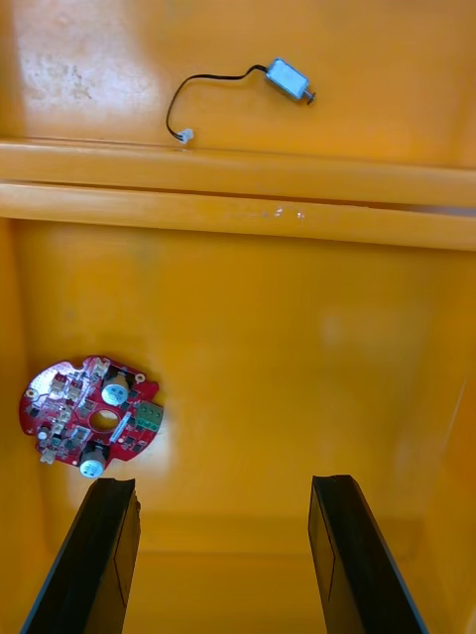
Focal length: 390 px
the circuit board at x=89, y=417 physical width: 9 cm.
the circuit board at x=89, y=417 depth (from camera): 26 cm.
